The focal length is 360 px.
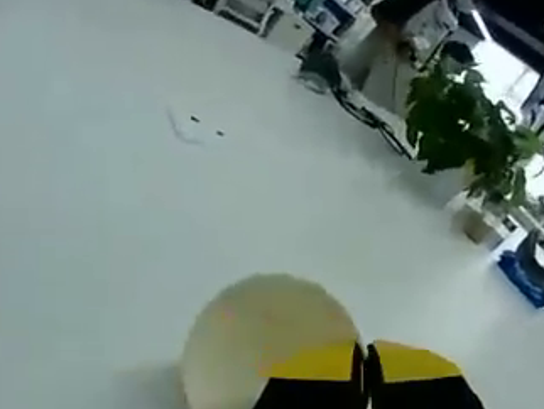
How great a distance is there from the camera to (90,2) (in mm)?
431

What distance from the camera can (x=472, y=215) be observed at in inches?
28.58

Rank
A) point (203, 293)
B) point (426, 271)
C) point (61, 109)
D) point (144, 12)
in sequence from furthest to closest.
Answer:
point (144, 12)
point (426, 271)
point (61, 109)
point (203, 293)

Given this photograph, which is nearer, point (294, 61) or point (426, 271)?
point (426, 271)

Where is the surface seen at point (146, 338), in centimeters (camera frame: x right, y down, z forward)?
(-7.1, 7.2, 17.7)

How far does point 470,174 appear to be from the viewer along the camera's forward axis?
2.296 ft

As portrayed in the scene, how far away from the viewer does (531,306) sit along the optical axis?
0.607 m

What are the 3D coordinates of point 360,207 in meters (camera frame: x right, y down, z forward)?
(0.121, 0.004, 0.480)

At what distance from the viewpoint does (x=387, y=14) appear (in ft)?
4.296

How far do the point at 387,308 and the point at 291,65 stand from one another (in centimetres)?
80.0

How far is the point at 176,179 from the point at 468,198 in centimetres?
72.5

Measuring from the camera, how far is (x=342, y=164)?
56.9 centimetres

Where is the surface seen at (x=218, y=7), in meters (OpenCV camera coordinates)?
(-0.486, -1.479, 2.451)

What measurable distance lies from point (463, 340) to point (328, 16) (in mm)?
6131

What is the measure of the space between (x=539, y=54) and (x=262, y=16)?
454.4 centimetres

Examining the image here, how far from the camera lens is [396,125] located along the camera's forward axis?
1.168 meters

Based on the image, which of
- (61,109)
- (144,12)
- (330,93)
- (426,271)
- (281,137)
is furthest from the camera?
(330,93)

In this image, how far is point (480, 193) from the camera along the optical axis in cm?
73.4

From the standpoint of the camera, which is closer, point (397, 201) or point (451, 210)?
point (397, 201)

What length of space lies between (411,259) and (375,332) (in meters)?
0.187

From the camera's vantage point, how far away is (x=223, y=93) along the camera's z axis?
489 mm

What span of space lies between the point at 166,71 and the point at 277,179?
0.672 ft

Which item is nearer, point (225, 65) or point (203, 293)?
point (203, 293)
